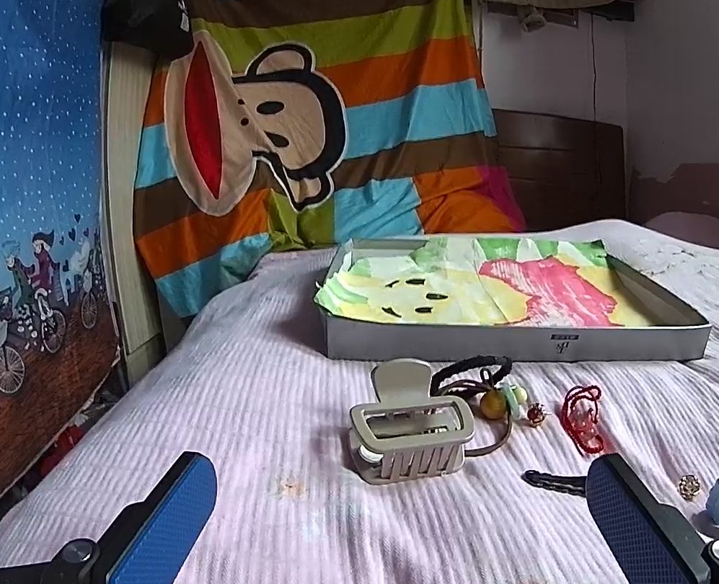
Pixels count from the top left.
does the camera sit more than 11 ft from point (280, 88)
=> no
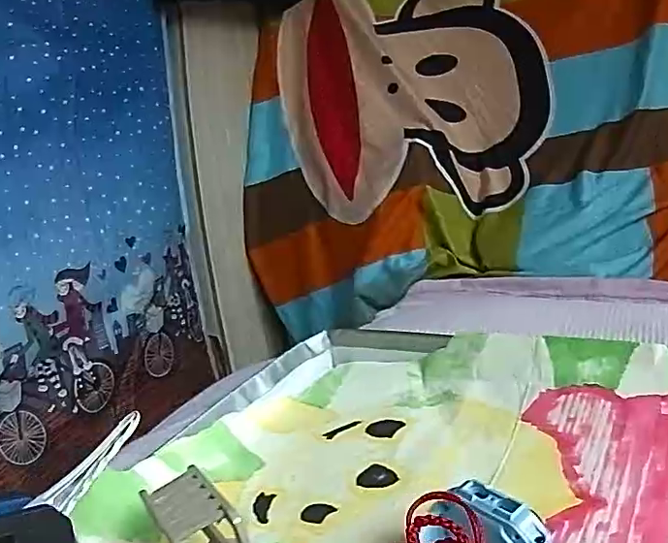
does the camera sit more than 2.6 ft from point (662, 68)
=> yes
